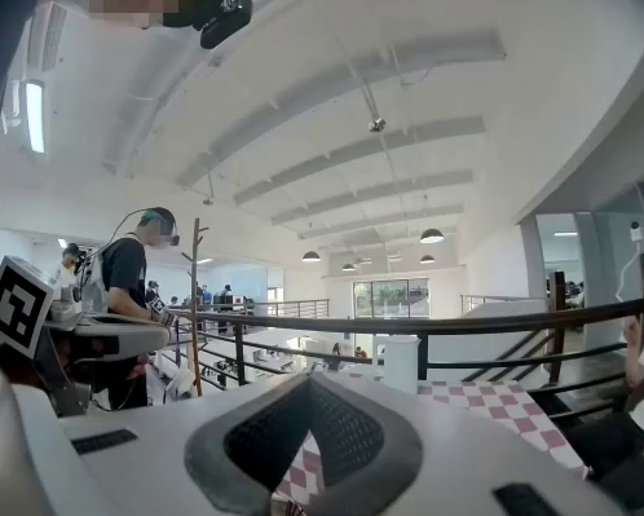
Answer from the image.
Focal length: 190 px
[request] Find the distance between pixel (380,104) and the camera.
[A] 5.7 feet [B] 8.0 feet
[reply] B
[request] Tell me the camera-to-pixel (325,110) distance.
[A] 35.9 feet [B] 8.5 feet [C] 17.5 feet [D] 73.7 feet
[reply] B
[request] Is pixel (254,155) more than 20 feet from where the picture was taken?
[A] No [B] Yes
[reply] A
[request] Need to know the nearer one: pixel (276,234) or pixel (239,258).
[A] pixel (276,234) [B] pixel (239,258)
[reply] B
